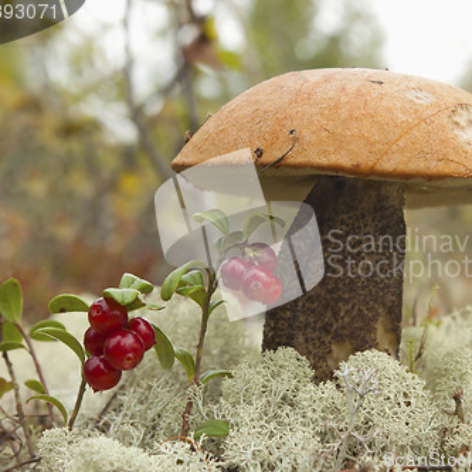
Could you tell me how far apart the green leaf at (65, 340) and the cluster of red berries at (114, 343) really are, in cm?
1.9 cm
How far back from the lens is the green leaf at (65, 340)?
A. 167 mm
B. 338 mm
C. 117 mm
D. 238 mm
A.
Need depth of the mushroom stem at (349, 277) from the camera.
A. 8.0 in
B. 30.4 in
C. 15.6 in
A.
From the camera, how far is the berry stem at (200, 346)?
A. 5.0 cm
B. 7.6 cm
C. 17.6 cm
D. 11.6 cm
C.
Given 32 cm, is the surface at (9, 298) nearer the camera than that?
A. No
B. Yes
B.
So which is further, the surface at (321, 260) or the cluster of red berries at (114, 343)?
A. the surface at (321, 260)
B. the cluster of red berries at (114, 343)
A.
